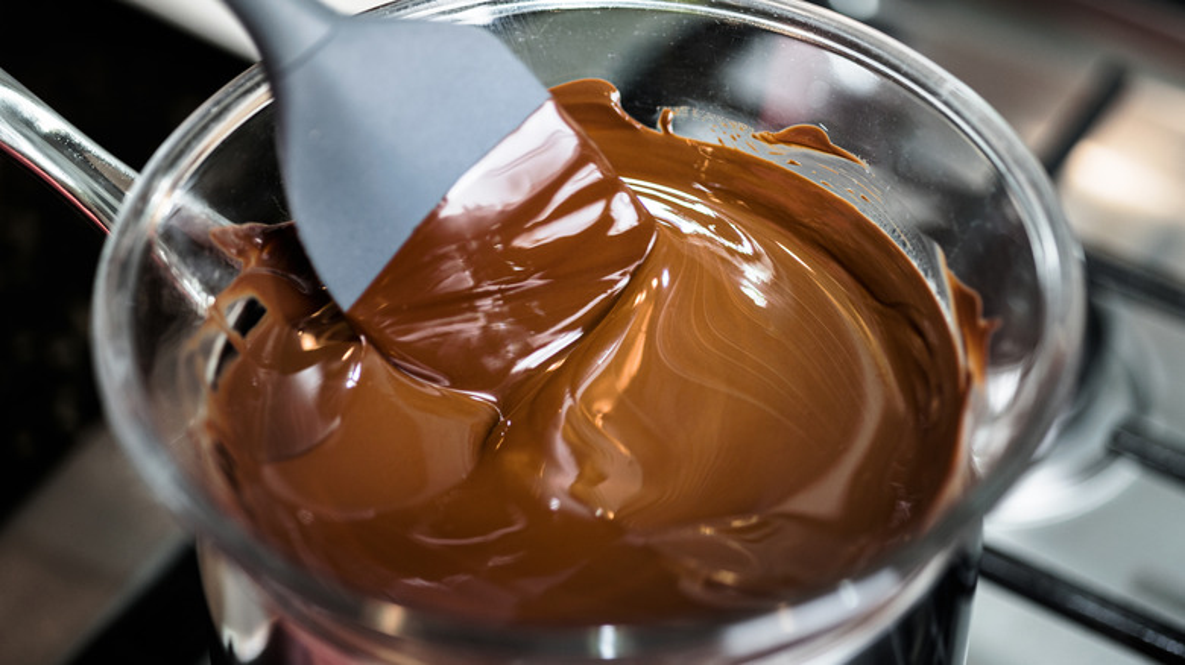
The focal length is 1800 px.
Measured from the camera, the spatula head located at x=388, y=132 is 358 millimeters away.
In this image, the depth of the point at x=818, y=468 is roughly 358 millimeters.
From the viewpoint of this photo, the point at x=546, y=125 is 369 millimeters away.
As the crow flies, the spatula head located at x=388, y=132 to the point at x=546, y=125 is 33 millimeters.
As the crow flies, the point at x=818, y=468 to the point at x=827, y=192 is 73 millimeters.
